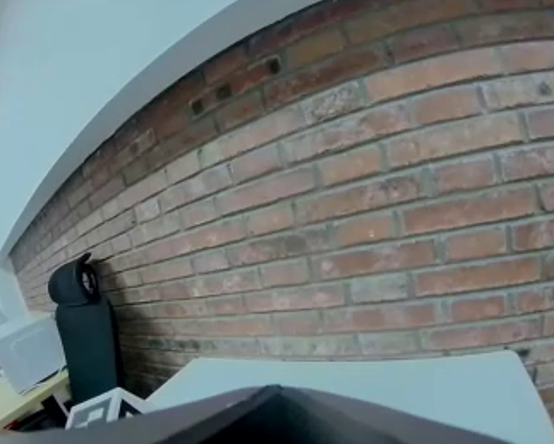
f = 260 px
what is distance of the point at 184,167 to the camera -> Roughly 59.6 centimeters from the viewpoint.
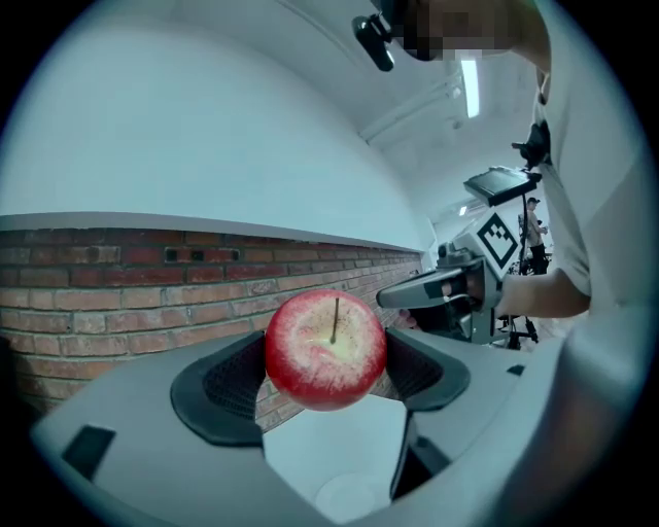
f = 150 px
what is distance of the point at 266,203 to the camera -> Roughly 43.1 centimeters from the viewpoint.
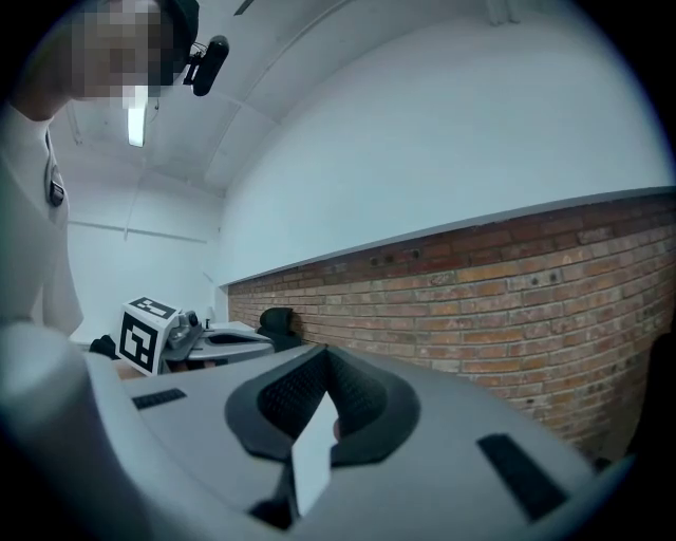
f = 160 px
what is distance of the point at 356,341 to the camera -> Roughly 74.5 centimeters from the viewpoint.
